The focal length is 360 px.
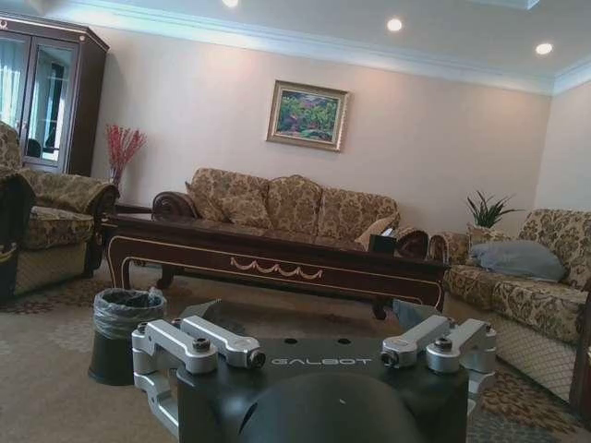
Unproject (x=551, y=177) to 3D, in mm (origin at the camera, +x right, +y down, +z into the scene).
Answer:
(2688, -479, 3694)

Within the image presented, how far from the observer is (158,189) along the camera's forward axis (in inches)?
146.77

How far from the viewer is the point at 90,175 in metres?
3.737

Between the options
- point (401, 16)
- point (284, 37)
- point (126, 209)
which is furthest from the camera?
point (284, 37)

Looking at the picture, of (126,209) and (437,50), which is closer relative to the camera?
(126,209)

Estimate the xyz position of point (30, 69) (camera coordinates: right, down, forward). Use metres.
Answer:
(-2.447, -1.450, 3.366)

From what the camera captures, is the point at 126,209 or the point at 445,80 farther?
the point at 445,80

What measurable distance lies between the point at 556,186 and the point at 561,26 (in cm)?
147.5

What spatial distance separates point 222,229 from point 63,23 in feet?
9.752

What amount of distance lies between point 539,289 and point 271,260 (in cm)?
128.7

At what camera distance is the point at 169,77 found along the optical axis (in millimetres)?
3792

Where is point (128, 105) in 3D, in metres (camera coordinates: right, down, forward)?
(-1.712, -1.253, 3.801)

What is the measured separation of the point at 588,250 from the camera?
214.6 cm

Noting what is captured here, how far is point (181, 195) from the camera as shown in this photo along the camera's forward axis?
2948mm

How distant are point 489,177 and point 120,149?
3881 mm

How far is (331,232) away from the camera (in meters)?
3.452

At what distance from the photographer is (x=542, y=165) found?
12.662 feet

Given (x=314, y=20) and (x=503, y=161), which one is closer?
(x=314, y=20)

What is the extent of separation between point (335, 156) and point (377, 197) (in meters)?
0.657

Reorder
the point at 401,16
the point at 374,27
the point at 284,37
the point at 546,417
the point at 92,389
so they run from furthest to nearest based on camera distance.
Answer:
the point at 284,37, the point at 374,27, the point at 401,16, the point at 546,417, the point at 92,389

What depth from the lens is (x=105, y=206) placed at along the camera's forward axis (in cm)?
250.3

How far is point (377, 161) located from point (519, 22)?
1.669m

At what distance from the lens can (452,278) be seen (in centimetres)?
239.1
